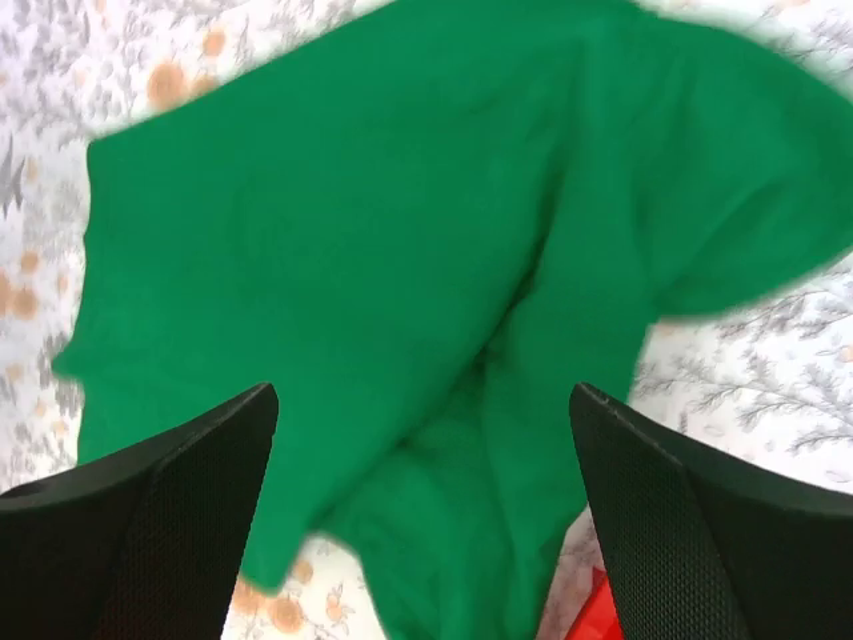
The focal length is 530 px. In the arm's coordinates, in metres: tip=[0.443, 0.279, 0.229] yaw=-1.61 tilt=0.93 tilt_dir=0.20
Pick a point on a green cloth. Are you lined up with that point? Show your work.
Green cloth: at (433, 220)
Spot straight below the gripper: (517, 362)
Error right in the picture ≈ -0.058 m
Error up in the picture ≈ 0.095 m
Picture right, in the arm's axes = (cos(yaw), sin(yaw)) = (cos(-1.61), sin(-1.61)) = (-0.039, -0.999)
Picture up, in the arm's axes = (-sin(yaw), cos(yaw)) = (0.999, -0.039)
Move = error right × picture right + error up × picture up = -0.058 × (-0.039, -0.999) + 0.095 × (0.999, -0.039) = (0.097, 0.054) m
Goal = tip + move = (0.443, 0.279) + (0.097, 0.054) = (0.540, 0.333) m
Distance to move = √(0.097² + 0.054²) = 0.111 m
Lined up (within 0.02 m)? 0.111 ≥ 0.02, so no
